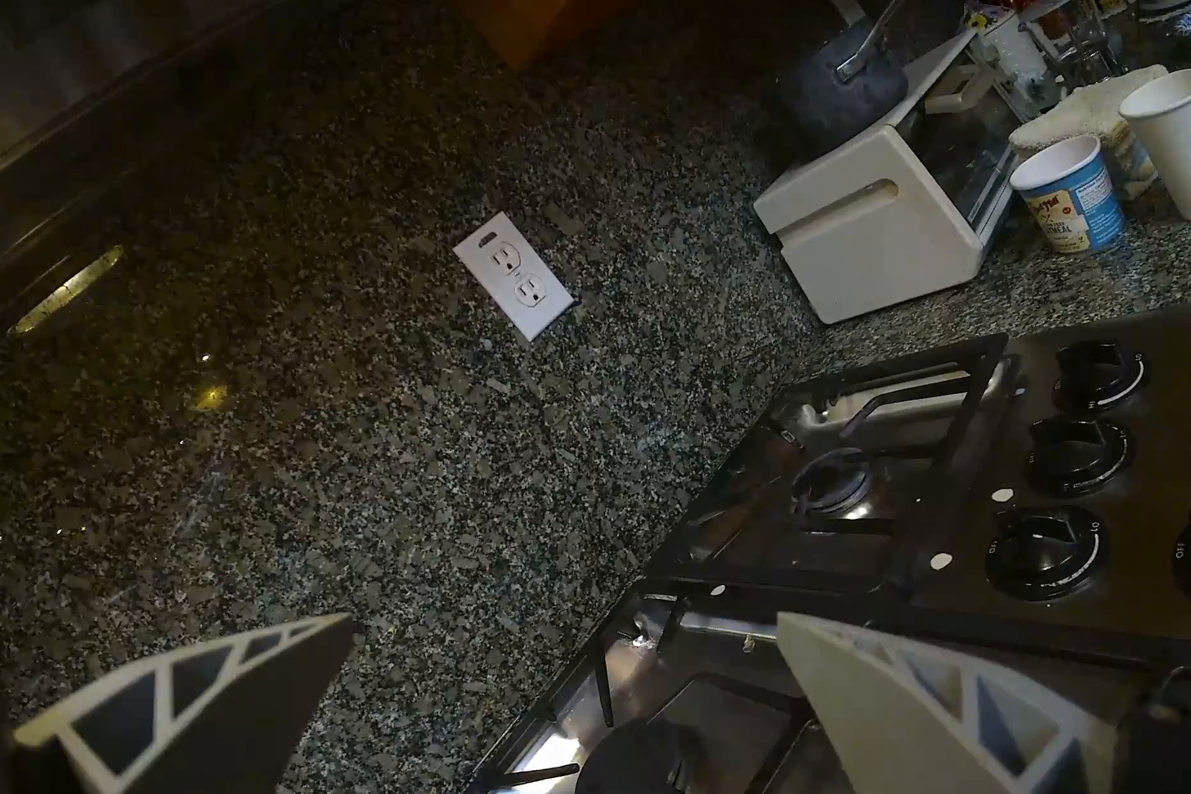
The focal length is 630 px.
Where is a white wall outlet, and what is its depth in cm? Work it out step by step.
Pixel: (498, 254)
Edges: (477, 229), (551, 320)
Apparent span = √((551 − 477)² + (320 − 229)²) = 117 px
True span ≈ 11.1 cm
Depth = focal length × true span / apparent span = 630 × 11.1 / 117 = 59.8 cm
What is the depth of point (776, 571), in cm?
44.8
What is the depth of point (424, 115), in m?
0.570
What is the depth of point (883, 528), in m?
0.411
